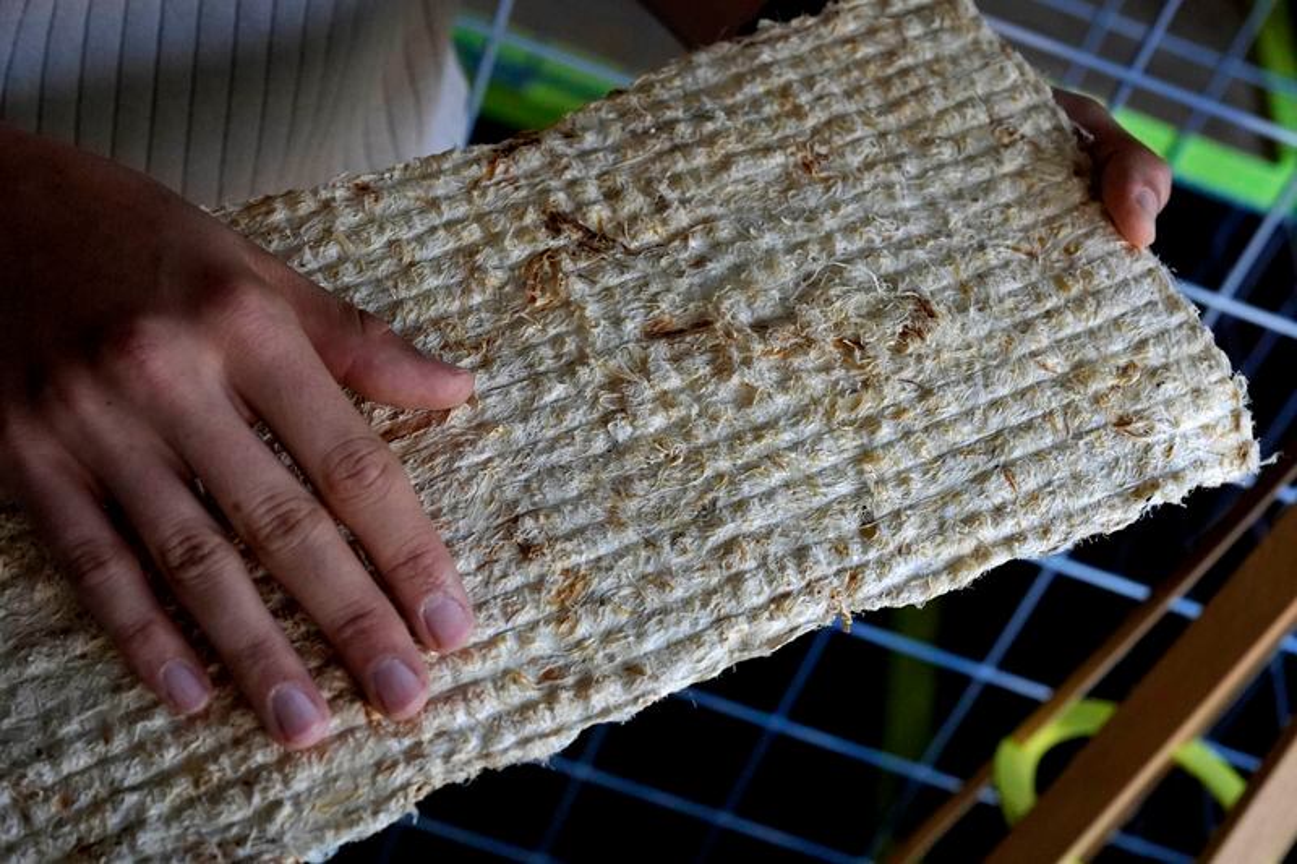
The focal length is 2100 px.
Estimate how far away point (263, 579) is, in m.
0.41
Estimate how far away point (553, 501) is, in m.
0.42
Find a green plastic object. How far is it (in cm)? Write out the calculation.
Pixel: (1087, 725)
Edges: (996, 757), (1245, 783)
Apparent size = sqrt((1245 - 996)**2 + (783 - 757)**2) = 250 px
True size ~ 8.0 cm
Depth = focal length * true size / apparent size = 2100 * 8.0 / 250 = 67.2 cm
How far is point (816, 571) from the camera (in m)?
0.42
